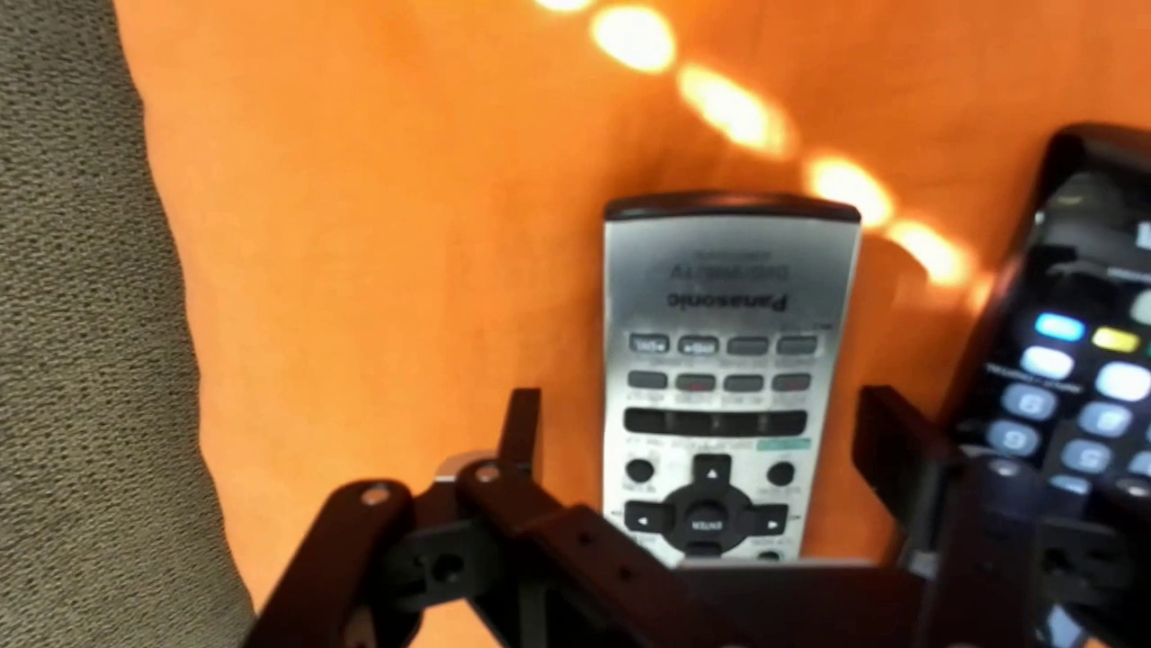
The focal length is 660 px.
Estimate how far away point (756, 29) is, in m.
0.13
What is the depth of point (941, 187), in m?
0.14
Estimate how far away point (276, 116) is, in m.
0.15
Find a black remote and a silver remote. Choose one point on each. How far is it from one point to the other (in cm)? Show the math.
Black remote: pixel (1065, 359), depth ≈ 14.0 cm
Silver remote: pixel (724, 359), depth ≈ 13.7 cm
Offset in the image plane ≈ 7.3 cm
Depth offset = 14.0 - 13.7 = 0.3 cm
Total distance = √(offset in the image plane² + depth offset²) = √(7.3² + 0.3²) = 7.3 cm
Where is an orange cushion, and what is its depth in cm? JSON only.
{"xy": [378, 297], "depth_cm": 15.8}
